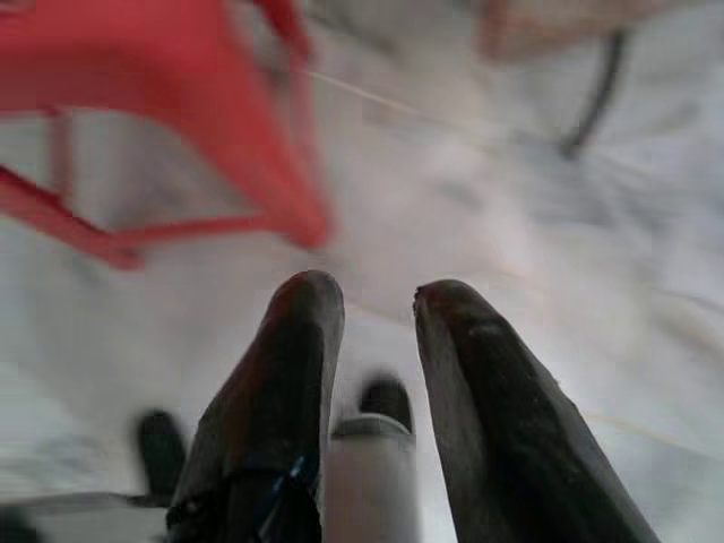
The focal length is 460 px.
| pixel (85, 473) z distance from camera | 65.6 cm. |
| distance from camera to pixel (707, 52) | 70.2 cm. |
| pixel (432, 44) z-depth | 76.2 cm. |
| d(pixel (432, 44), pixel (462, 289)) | 77.4 cm. |
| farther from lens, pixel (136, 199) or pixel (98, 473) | Pixel (136, 199). |
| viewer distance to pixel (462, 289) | 8.9 cm. |
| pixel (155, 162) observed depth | 78.5 cm. |
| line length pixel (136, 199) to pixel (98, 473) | 42.7 cm. |
